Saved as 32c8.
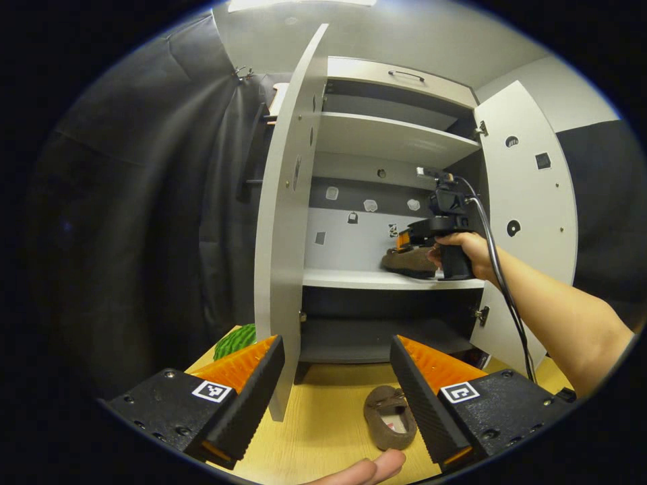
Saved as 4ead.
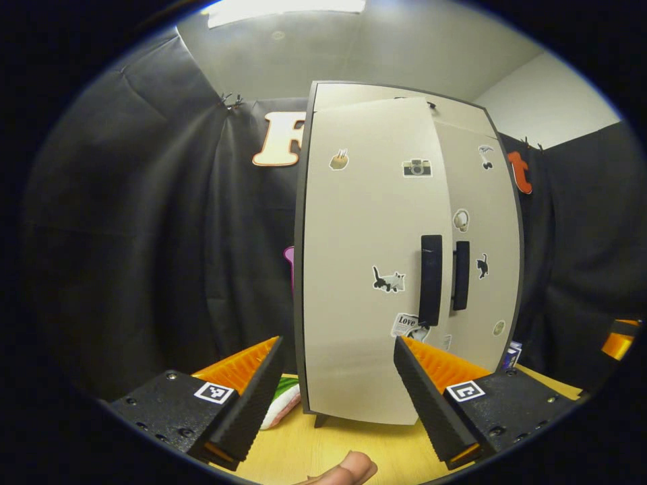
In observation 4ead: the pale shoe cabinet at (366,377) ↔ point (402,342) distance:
26.4 cm
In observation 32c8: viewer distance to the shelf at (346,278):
45.9 cm
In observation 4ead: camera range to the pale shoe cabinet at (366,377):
30.7 cm
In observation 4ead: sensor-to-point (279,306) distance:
72.0 cm
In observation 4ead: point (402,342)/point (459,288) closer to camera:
point (402,342)
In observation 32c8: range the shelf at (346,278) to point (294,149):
33.2 cm
